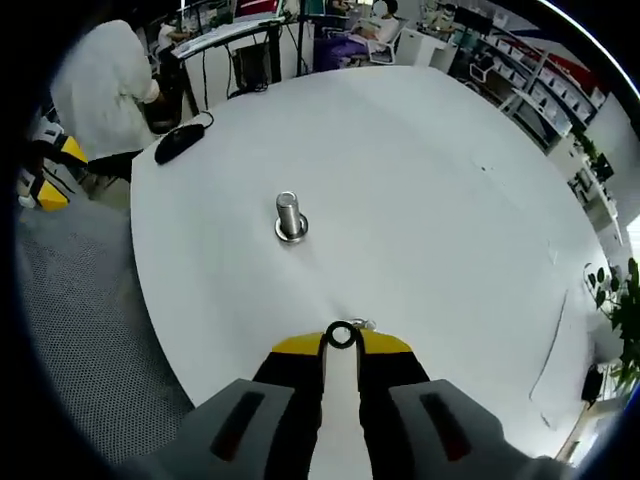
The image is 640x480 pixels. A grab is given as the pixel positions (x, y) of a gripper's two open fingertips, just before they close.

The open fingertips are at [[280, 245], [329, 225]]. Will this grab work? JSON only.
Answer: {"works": false, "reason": "misses"}

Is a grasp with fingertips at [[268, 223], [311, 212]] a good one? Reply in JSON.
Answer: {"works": true}

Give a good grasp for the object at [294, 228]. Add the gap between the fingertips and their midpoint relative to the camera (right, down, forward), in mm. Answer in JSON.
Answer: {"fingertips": [[269, 222], [310, 213]], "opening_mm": 41, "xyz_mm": [-43, -21, 202]}

